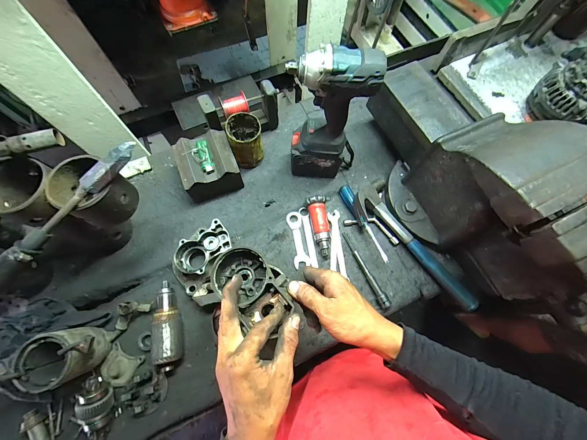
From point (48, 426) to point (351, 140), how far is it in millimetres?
869

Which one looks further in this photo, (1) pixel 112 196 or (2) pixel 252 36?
(2) pixel 252 36

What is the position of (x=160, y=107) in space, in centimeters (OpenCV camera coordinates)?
(-52.2, -44.4, 100.5)

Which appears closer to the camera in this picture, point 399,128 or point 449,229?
point 449,229

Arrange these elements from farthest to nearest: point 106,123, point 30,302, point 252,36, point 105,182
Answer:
point 252,36, point 106,123, point 30,302, point 105,182

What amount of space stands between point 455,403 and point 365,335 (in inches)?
4.54

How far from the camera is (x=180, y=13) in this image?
603 mm

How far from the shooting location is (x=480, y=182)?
383mm

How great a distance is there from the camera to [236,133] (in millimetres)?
603

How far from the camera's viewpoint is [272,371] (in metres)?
0.28

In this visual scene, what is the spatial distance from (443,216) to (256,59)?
1250 millimetres

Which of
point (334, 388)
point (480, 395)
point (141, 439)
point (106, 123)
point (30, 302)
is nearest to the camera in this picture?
point (480, 395)

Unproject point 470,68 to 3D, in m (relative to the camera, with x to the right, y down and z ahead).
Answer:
(0.514, -0.439, 0.742)

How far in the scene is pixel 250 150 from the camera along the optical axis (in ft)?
1.86

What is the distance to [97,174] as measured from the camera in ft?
1.13

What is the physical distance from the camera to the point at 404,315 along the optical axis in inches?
52.84

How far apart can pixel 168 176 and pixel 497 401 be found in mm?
697

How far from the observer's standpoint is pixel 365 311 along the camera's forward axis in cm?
30.2

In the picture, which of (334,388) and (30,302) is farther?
(30,302)

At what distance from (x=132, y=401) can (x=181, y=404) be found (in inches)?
3.46

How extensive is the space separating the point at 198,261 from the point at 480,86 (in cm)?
88.7

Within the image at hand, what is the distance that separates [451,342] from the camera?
1.35 m

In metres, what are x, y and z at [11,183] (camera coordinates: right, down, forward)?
(-0.430, -0.056, 0.390)
